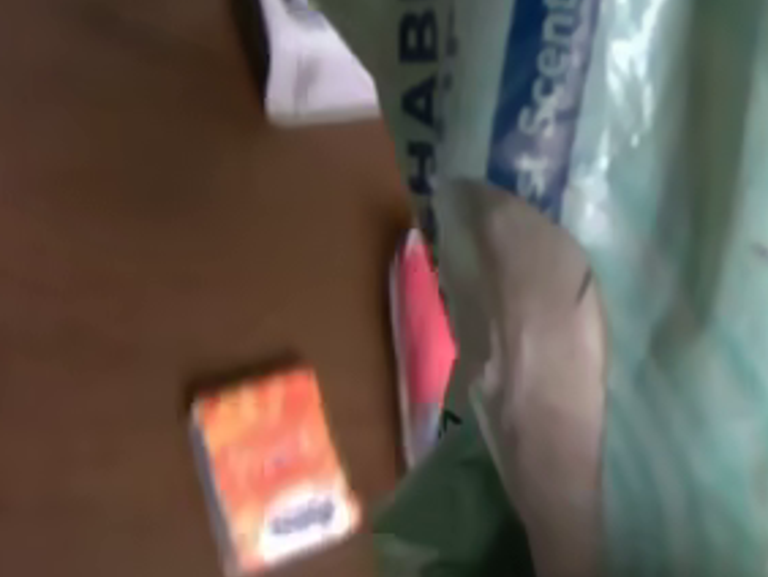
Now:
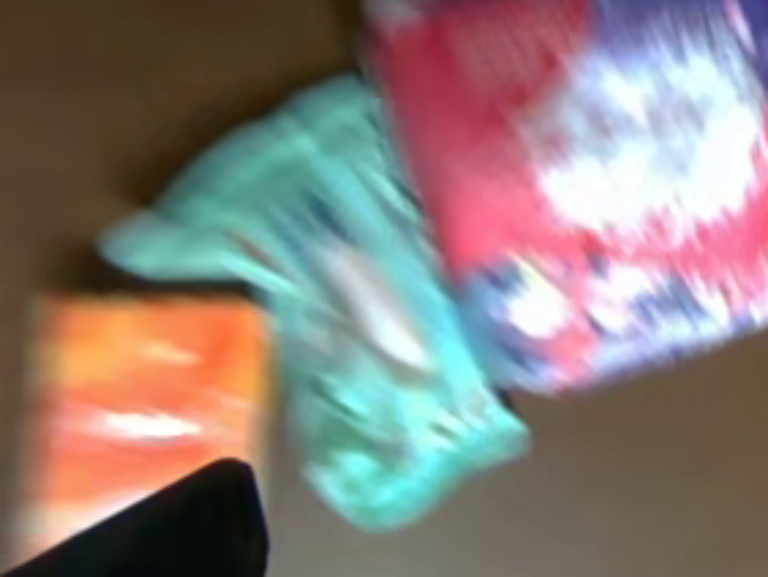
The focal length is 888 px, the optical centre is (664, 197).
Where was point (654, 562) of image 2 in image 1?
out of view
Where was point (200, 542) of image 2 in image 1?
on the gripper
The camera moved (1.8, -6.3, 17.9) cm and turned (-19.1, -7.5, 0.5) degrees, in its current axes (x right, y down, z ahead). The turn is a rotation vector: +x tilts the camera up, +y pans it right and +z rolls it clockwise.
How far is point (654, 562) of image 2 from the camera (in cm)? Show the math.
In image 1: out of view, so can't triangulate
Depth by eye ≈ 30.6 cm
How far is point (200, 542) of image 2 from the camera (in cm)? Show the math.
In image 1: it moves with the camera, so can't triangulate
Depth by eye ≈ 8.3 cm
